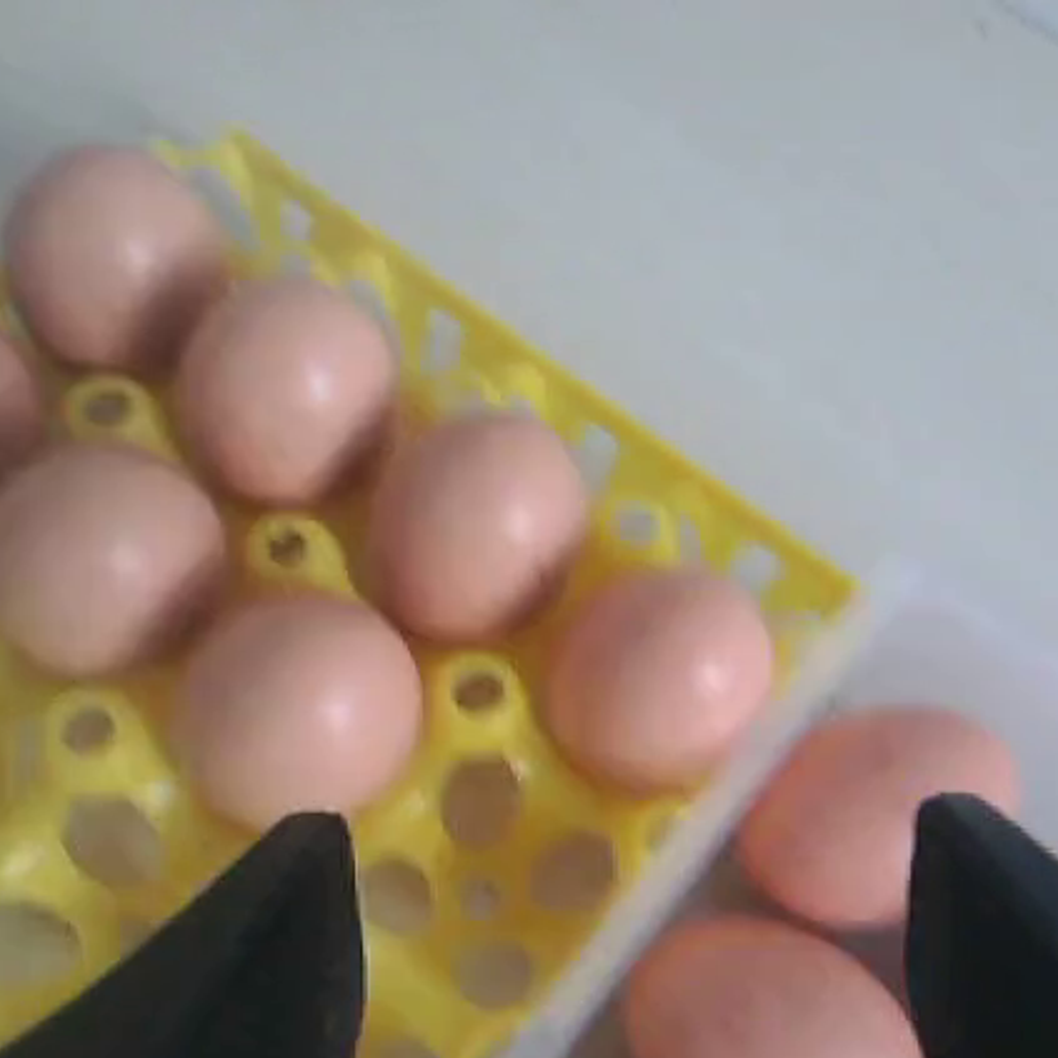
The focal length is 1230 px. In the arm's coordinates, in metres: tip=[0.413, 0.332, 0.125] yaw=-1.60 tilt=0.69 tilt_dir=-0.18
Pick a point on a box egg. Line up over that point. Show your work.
Box egg: pixel (784, 1036)
Going straight down, the gripper lands at: (527, 928)
Offset right in the image ≈ 0.045 m
Offset up in the image ≈ -0.018 m
Image right, in the arm's axes = (cos(yaw), sin(yaw)) = (cos(-1.60), sin(-1.60)) = (-0.029, -1.000)
Image up, in the arm's axes = (-sin(yaw), cos(yaw)) = (1.000, -0.029)
Move = offset right * image right + offset up * image up = 0.045 * (-0.029, -1.000) + (-0.018) * (1.000, -0.029) = (-0.019, -0.044) m
New position = tip + move = (0.413, 0.332) + (-0.019, -0.044) = (0.394, 0.288) m
Length of the move = sqrt((-0.019)^2 + (-0.044)^2) = 0.048 m
Lined up already (within 0.02 m)? 0.048 >= 0.02, so no
